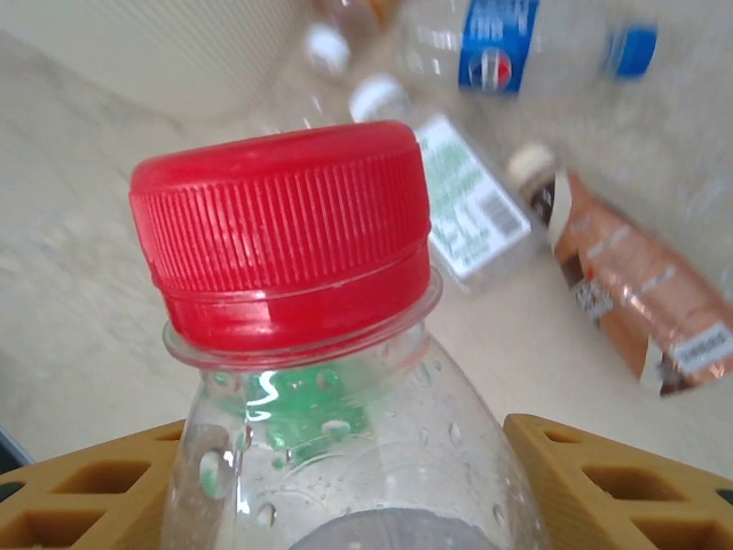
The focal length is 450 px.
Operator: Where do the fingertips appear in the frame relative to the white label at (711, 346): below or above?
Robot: In the frame, the fingertips are below the white label at (711, 346).
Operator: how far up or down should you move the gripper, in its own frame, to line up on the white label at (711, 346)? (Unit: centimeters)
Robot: For the arm to point straight at the white label at (711, 346), its up/down shift in the gripper's own frame is 5.8 cm down.
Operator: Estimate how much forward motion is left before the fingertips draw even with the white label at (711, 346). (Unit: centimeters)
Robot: The axial distance from the jaws to the white label at (711, 346) is 11.1 cm.
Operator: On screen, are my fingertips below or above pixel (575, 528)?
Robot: In the photo, the fingertips are above pixel (575, 528).
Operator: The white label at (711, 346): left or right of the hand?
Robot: Relative to my fingers, the white label at (711, 346) is on my right.
